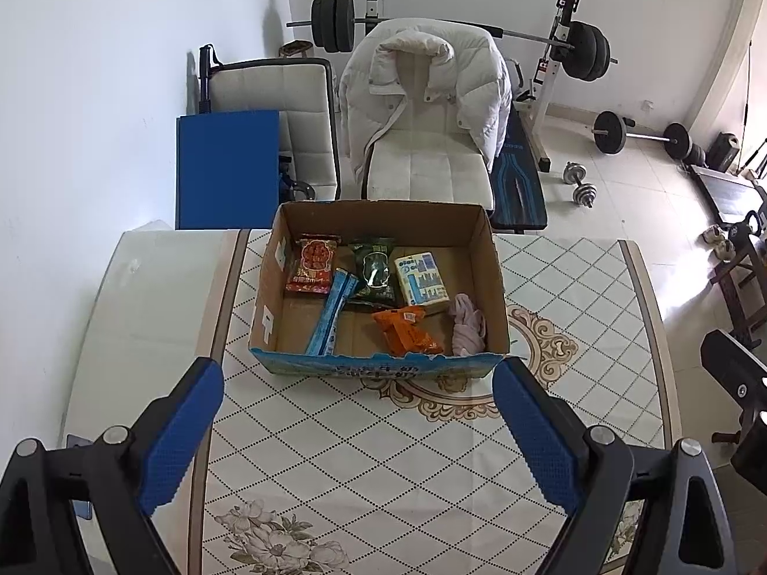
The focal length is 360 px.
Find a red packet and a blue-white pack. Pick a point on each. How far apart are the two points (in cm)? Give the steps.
Red packet: at (313, 266), depth ≈ 57.5 cm
Blue-white pack: at (421, 277), depth ≈ 53.4 cm
Gap in the image plane ≈ 16.7 cm
Depth gap = 57.5 − 53.4 = 4.1 cm
Total distance = √(gap in the image plane² + depth gap²) = √(16.7² + 4.1²) = 17.2 cm
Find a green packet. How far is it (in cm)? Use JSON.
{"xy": [374, 270], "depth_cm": 55.5}
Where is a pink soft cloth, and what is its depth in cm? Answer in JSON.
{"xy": [466, 326], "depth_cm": 49.0}
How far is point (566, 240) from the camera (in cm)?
62.7
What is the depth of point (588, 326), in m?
0.528
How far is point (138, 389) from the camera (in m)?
0.498
